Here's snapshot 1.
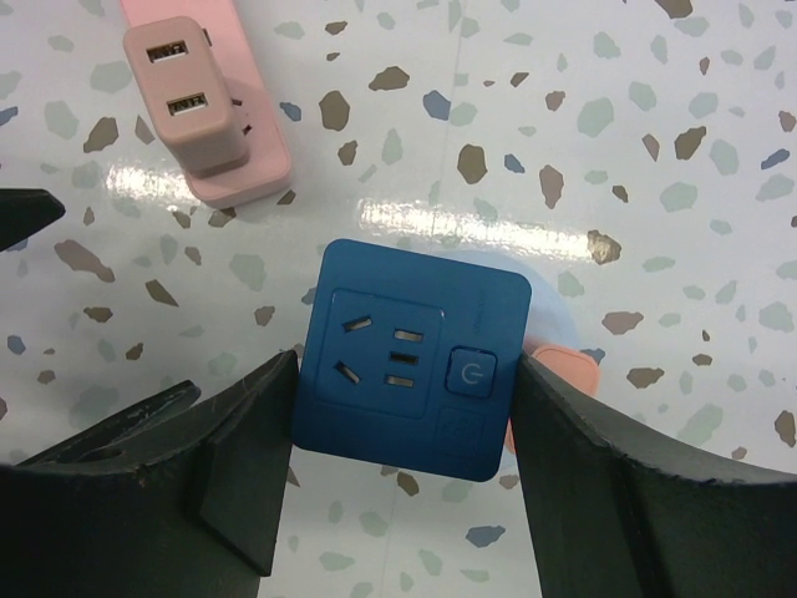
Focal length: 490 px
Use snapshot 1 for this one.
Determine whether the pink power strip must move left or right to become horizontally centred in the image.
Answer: Right.
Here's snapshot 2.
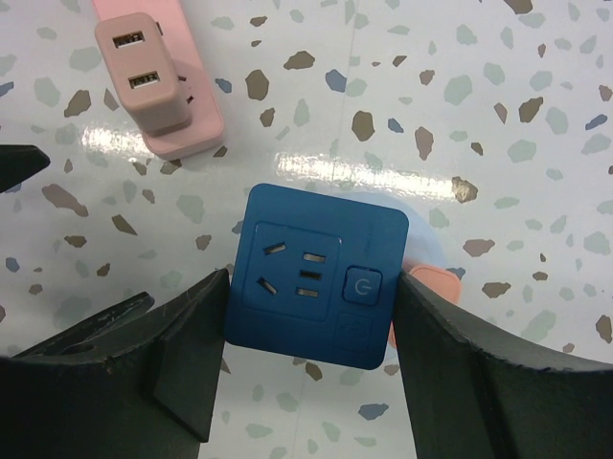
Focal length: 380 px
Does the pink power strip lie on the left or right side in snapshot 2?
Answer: Left.
